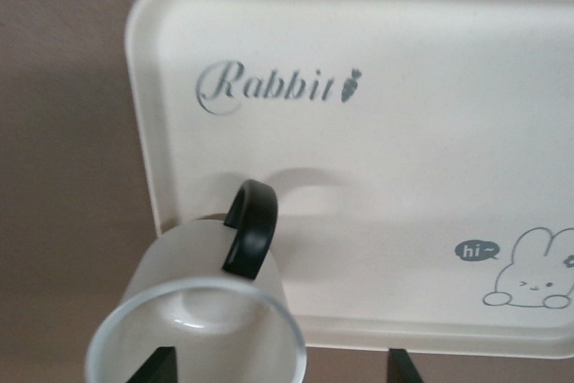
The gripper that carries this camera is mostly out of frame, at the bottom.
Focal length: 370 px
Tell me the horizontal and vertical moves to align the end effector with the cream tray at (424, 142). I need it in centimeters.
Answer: 7.7 to the right; 10.7 up
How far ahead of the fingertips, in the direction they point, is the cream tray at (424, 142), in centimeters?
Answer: 5.0
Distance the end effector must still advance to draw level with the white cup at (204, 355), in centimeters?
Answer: 5.7
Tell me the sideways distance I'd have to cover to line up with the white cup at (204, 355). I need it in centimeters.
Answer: 5.1 to the left
